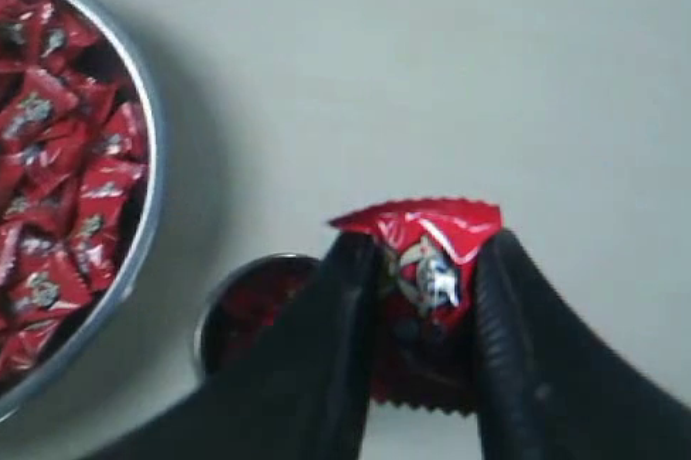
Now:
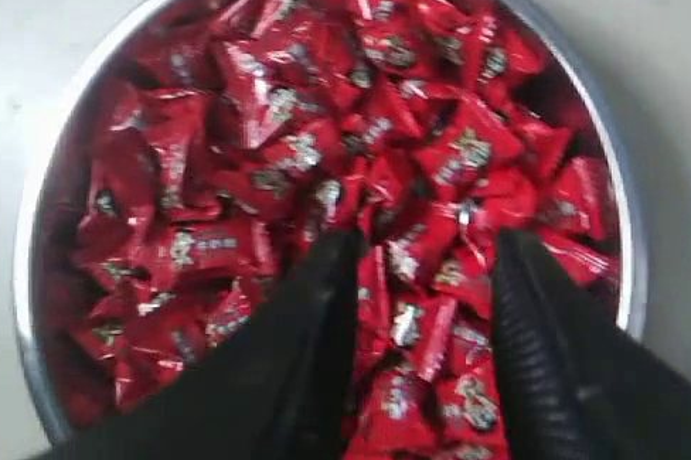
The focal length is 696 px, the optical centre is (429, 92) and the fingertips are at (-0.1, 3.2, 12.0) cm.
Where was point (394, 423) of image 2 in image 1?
out of view
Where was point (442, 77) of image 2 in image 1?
[7, 55]
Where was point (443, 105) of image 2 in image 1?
[9, 78]
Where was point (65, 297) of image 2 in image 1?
out of view
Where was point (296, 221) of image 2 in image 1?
out of view
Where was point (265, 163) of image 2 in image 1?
out of view
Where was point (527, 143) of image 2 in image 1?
[82, 97]
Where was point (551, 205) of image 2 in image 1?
[103, 140]
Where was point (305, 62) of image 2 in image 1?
out of view
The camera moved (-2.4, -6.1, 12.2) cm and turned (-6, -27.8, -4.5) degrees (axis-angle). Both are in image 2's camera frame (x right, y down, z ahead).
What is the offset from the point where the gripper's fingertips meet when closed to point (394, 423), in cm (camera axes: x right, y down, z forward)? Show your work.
In image 1: out of view, so can't triangulate
Estimated depth ≈ 24.0 cm
Right of the camera = (x − centre x) × depth / focal length = (394 − 429) × 24.0 / 696 = -1.2 cm
Down from the camera = (y − centre y) × depth / focal length = (423 − 92) × 24.0 / 696 = 11.4 cm
From the fingertips = (right, down, depth) − fingertips = (-1.2, 11.4, 24.0) − (-0.1, 3.2, 12.0) = (-1.1, 8.2, 12.0) cm
Would closing now pinch that exact spot? no
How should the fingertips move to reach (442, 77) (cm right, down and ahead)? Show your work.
In image 1: (7, 55)
Lens distortion: small
With the camera's turn undone = (7, 55) rotated by (6, 27.8, 4.5) degrees = (391, -26)
Disparity in y = -26 − 77 = -103 px
Pixels from centre = -26 − 92 = -118 px
Depth = (focal length × move down − pixels from centre × move ahead) / disparity = (696 × (-6.1) − (-118) × 12.2) / (-103) = (-4245.6 − (-1439.6)) / (-103) = -2806 / (-103) = 27.2 cm
Right of the camera = (x − centre x) × depth / focal length = (442 − 429) × 27.2 / 696 = 0.5 cm
Down from the camera = (y − centre y) × depth / focal length = (77 − 92) × 27.2 / 696 = -0.6 cm
From the fingertips = (right, down, depth) − fingertips = (0.5, -0.6, 27.2) − (-0.1, 3.2, 12.0) = (0.6, -3.8, 15.2) cm
Would closing now pinch that exact spot? no
